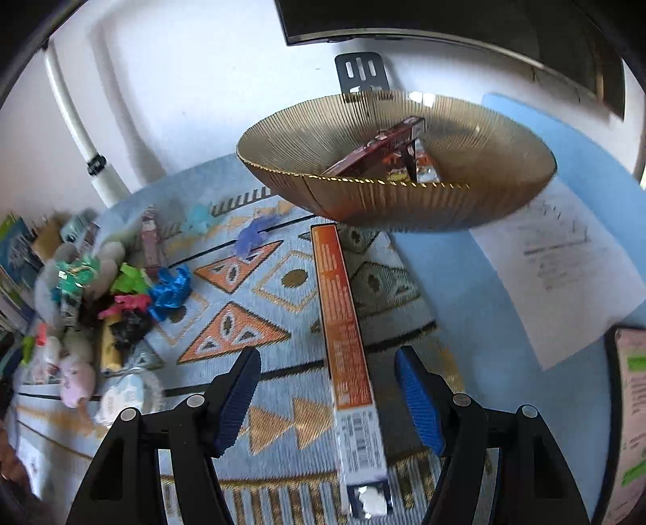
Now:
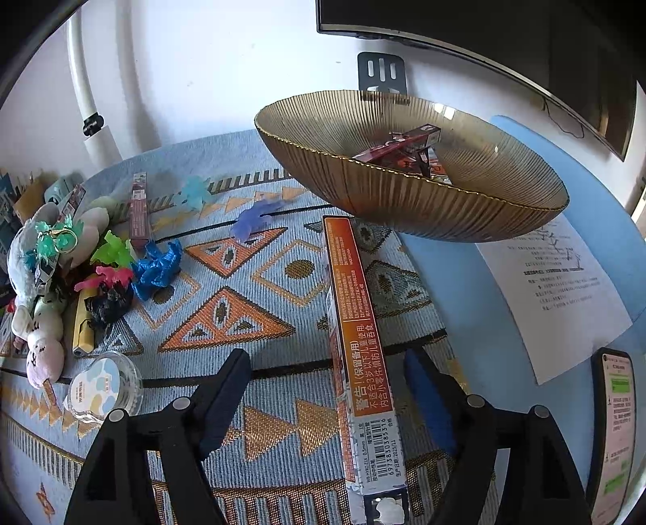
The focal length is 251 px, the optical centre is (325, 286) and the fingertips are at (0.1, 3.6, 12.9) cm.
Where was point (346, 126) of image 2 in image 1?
[334, 132]
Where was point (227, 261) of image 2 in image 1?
[231, 278]
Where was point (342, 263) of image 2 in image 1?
[328, 269]
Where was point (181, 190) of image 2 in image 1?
[187, 217]
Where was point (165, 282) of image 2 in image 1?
[178, 303]
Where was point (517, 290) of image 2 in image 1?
[515, 272]
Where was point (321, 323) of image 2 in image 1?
[314, 326]
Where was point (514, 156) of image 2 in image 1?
[503, 133]
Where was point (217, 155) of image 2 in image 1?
[218, 178]
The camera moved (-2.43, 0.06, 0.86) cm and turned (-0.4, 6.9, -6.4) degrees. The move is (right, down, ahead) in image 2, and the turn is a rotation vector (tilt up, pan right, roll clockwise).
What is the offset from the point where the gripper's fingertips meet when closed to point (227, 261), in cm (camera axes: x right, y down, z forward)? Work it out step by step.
In image 1: (231, 278)
Lens distortion: small
Corrected for the turn = (231, 278) rotated by (0.4, -6.9, 6.4) degrees = (196, 263)
Parallax in x = 196 - 227 = -31 px
Pixels from centre = 196 - 325 = -129 px
Depth = (focal length × move right - pixels from centre × move ahead) / parallax = (251 × (-2.43) - (-129) × 0.86) / (-31) = (-609.93 - (-110.94)) / (-31) = -498.99 / (-31) = 16.1 cm
Right of the camera ≈ -6.7 cm
Down from the camera ≈ -1.7 cm
Offset = (right, down, depth) - fingertips = (-6.7, -1.7, 16.1) - (0.1, 3.6, 12.9) = (-6.8, -5.3, 3.2) cm
Would closing now pinch that exact spot? no
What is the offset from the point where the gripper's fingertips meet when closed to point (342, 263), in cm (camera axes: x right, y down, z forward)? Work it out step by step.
In image 1: (328, 269)
Lens distortion: small
Corrected for the turn = (328, 269) rotated by (0.4, -6.9, 6.4) degrees = (300, 266)
Parallax in x = 300 - 342 = -42 px
Pixels from centre = 300 - 325 = -25 px
Depth = (focal length × move right - pixels from centre × move ahead) / parallax = (251 × (-2.43) - (-25) × 0.86) / (-42) = (-609.93 - (-21.5)) / (-42) = -588.43 / (-42) = 14.0 cm
Right of the camera = (x - centre x) × depth / focal length = (342 - 325) × 14.0 / 251 = 0.9 cm
Down from the camera = (y - centre y) × depth / focal length = (263 - 286) × 14.0 / 251 = -1.3 cm
Offset = (right, down, depth) - fingertips = (0.9, -1.3, 14.0) - (0.1, 3.6, 12.9) = (0.8, -4.9, 1.1) cm
Would closing now pinch that exact spot? no
